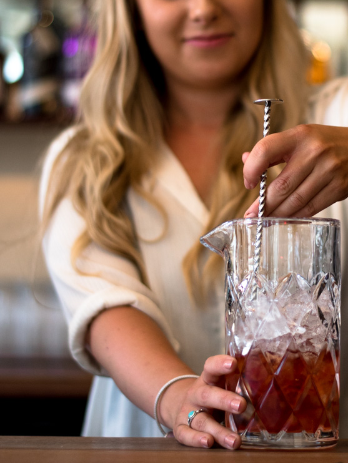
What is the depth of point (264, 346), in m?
0.659
